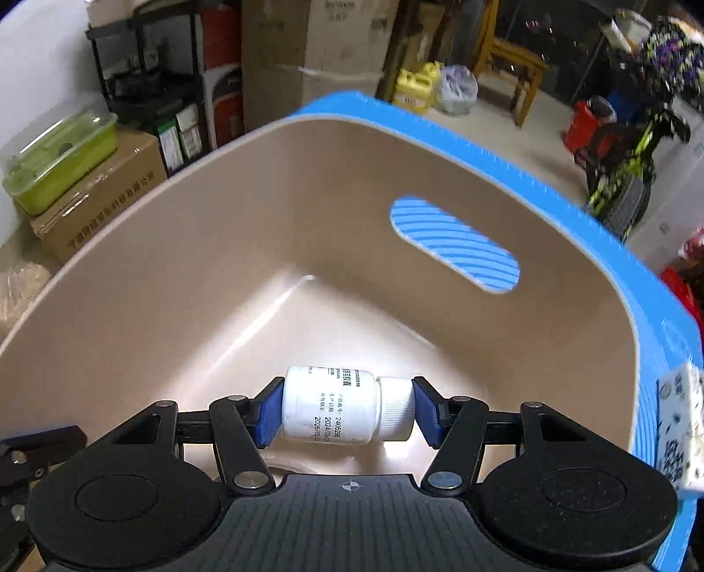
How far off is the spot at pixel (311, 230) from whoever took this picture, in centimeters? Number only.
20.3
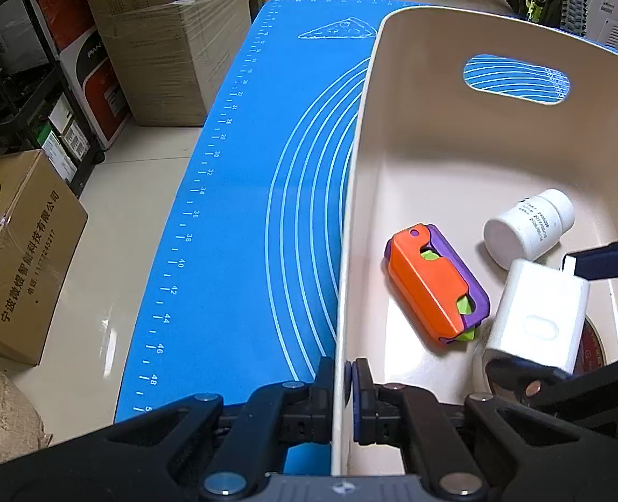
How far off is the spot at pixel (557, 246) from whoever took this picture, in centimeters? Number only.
24.8
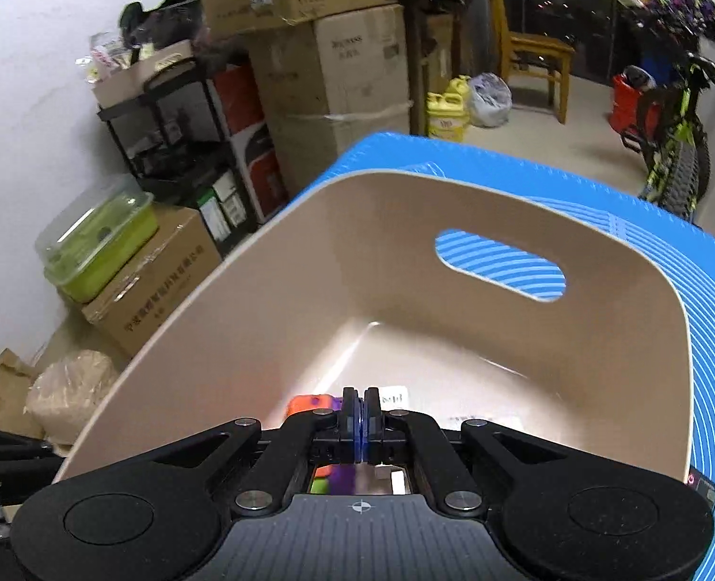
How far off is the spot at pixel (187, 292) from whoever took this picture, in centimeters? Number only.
89.5
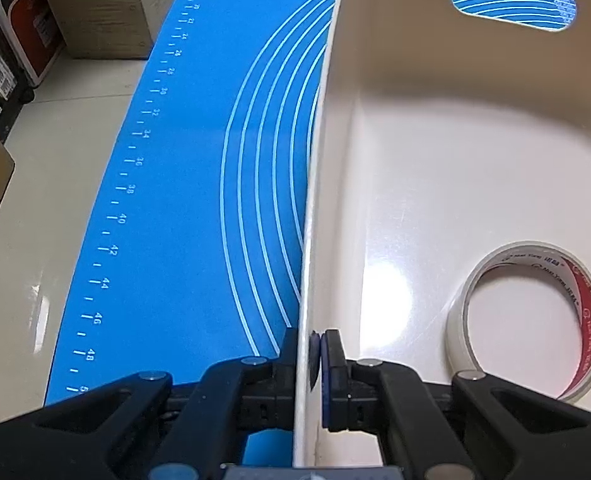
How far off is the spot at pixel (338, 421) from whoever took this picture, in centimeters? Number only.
9.7
